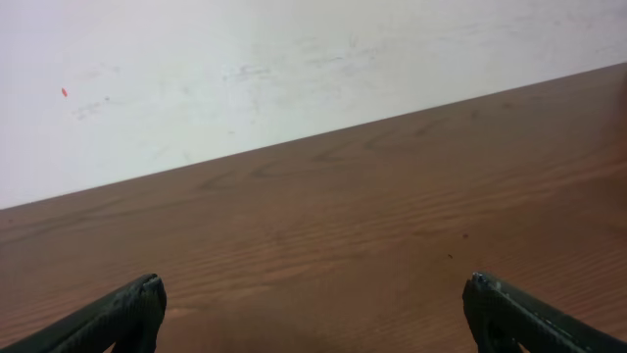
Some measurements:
How much more distant from the viewpoint is point [291, 327] than point [529, 328]? Report lengths in cm. 20.7
How much more distant from the viewpoint is point [549, 195] than point [522, 246]? Report lengths in cm. 6.5
How much more distant from the viewpoint is point [436, 229] than point [398, 289]? Report lengths in cm. 6.4
How far away from the viewer does point [387, 259] sit? Report lengths in cm. 33.2
